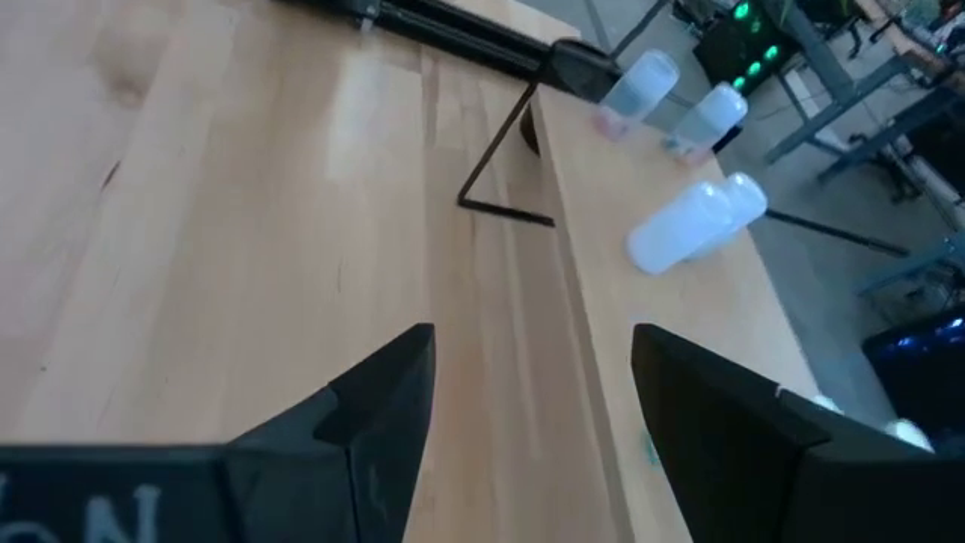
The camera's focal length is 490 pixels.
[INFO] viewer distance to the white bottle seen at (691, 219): 28.8 centimeters.
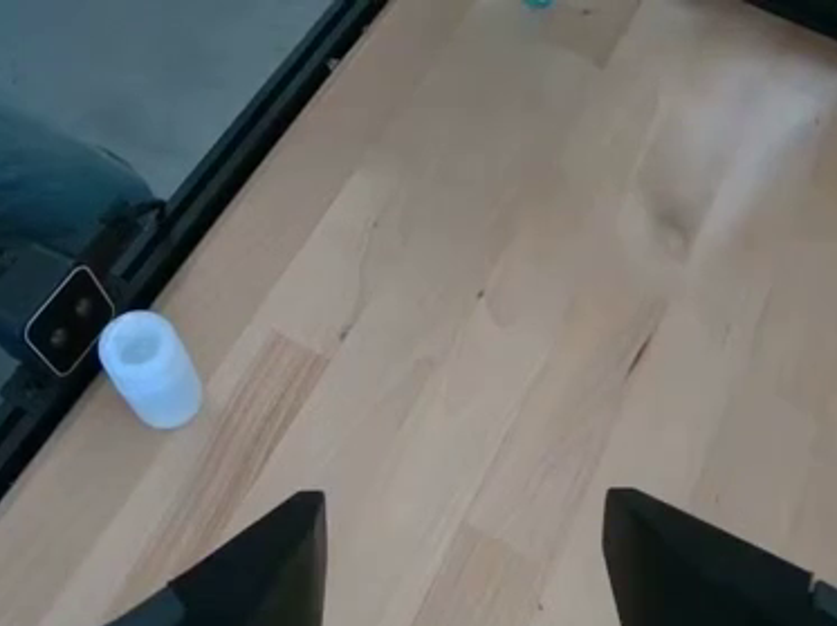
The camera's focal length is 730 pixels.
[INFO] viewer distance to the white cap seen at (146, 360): 31.0 centimeters.
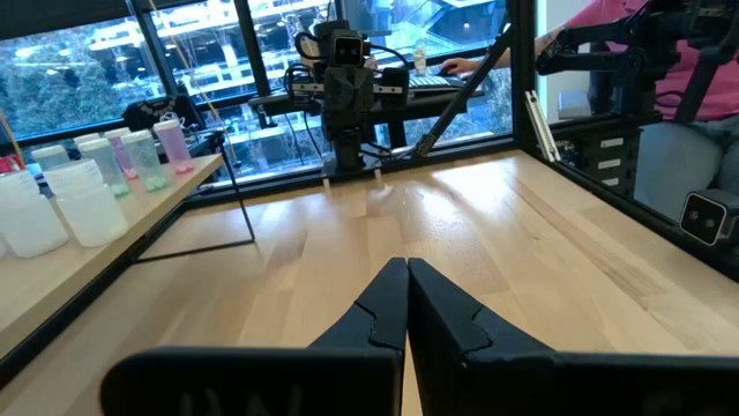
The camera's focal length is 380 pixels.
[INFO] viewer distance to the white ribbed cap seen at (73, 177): 26.3 centimeters.
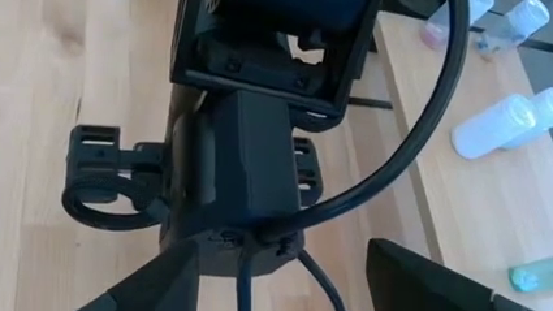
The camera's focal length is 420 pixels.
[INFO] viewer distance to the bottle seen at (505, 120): 34.7 centimeters.
